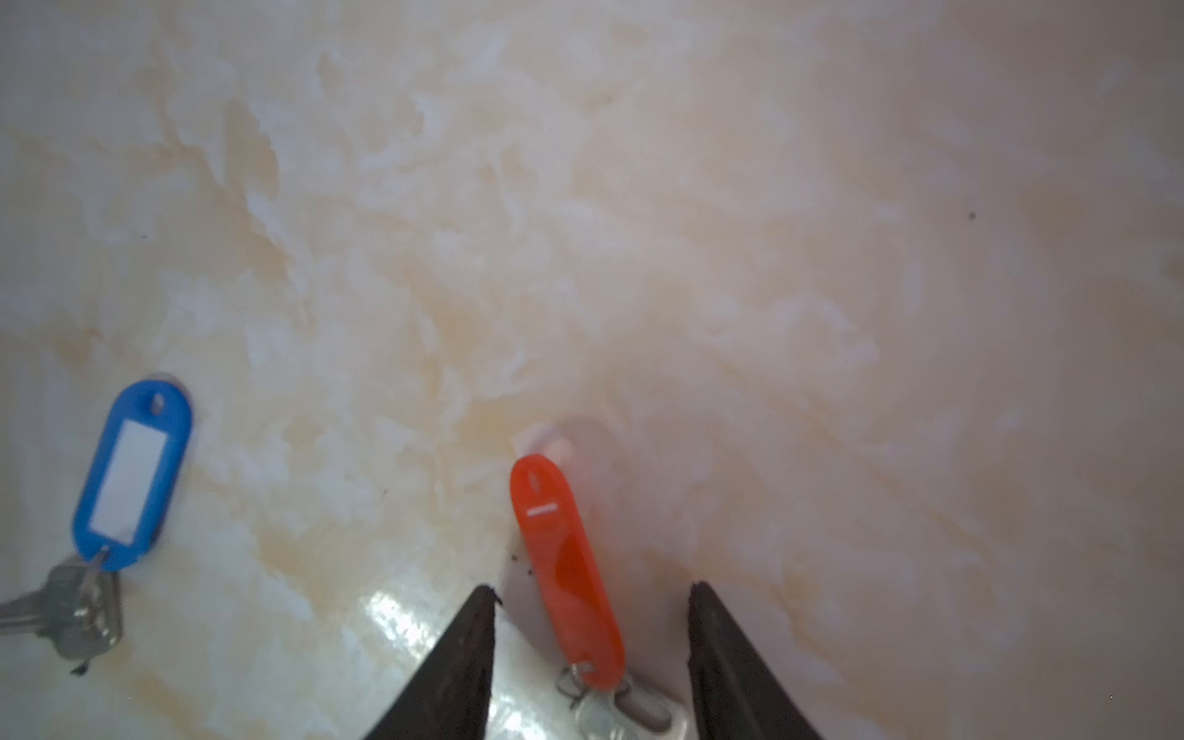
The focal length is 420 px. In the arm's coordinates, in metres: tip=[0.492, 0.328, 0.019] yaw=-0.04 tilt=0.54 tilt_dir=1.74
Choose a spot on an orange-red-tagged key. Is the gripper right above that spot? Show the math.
Orange-red-tagged key: pixel (563, 550)
Going straight down, the gripper lands at: (584, 608)
Gap right in the picture: about -0.004 m
Gap up in the picture: about 0.011 m
Picture right, in the arm's axes = (cos(yaw), sin(yaw)) = (cos(-0.04), sin(-0.04)) = (0.999, -0.040)
Picture up, in the arm's axes = (-sin(yaw), cos(yaw)) = (0.040, 0.999)
Move = gap right * picture right + gap up * picture up = -0.004 * (0.999, -0.040) + 0.011 * (0.040, 0.999) = (-0.004, 0.011) m
Goal = tip + move = (0.492, 0.328) + (-0.004, 0.011) = (0.488, 0.339) m
Length of the move = sqrt((-0.004)^2 + 0.011^2) = 0.012 m
Lined up (within 0.02 m)? 0.012 < 0.02, so yes
